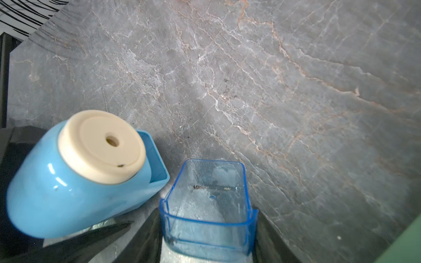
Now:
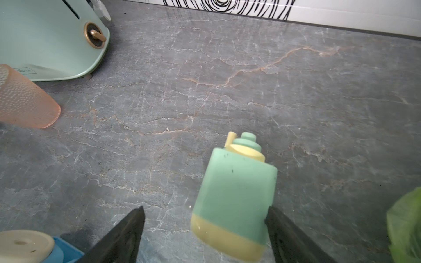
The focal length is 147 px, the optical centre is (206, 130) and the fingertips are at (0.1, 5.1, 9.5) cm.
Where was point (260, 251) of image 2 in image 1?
out of view
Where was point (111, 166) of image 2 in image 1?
[240, 95]
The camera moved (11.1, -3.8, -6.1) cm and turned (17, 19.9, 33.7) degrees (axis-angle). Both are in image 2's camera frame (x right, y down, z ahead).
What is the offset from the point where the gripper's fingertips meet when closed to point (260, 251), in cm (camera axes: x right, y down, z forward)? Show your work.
Match in image 1: out of view, so can't triangulate
Depth: about 9.3 cm
Right of the camera: about 3.4 cm
Down from the camera: about 7.1 cm
From the fingertips = (right, down, depth) - fingertips = (3.4, 7.1, 9.3) - (0.1, 5.1, 9.5) = (3.3, 2.0, -0.2) cm
Between the fingers? maybe
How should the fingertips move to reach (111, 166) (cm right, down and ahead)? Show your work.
Match in image 1: (240, 95)
Lens distortion: small
Corrected for the turn = (240, 95) rotated by (-17, -19.9, -33.7) degrees = (179, 139)
Disparity in x = 179 - 111 = 68 px
Pixels from centre = 179 - 206 = -27 px
Depth = (focal length * move right - pixels from centre * move ahead) / disparity = (147 * 11.1 - (-27) * (-6.1)) / 68 = (1631.7 - 164.7) / 68 = 1467 / 68 = 21.6 cm
Right of the camera: about -13.9 cm
Down from the camera: about 4.9 cm
From the fingertips = (right, down, depth) - fingertips = (-13.9, 4.9, 21.6) - (0.1, 5.1, 9.5) = (-14.0, -0.2, 12.1) cm
Between the fingers? no
